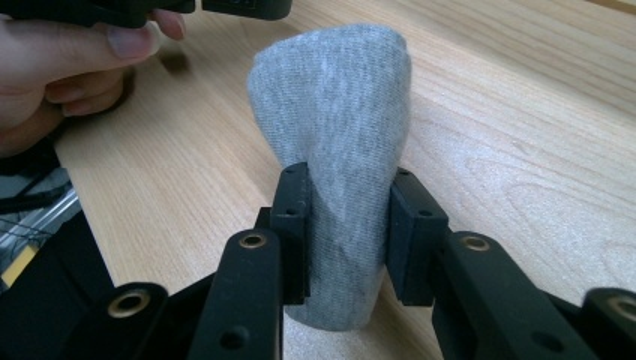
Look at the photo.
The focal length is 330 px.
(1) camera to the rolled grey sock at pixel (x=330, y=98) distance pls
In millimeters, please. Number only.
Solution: 84
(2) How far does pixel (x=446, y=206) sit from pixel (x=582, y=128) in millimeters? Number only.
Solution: 53
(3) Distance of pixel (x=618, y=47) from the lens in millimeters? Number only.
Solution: 118
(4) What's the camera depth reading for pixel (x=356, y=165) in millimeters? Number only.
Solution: 82
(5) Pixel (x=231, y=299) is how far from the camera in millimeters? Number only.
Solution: 54
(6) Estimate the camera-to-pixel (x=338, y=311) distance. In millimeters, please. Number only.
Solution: 86
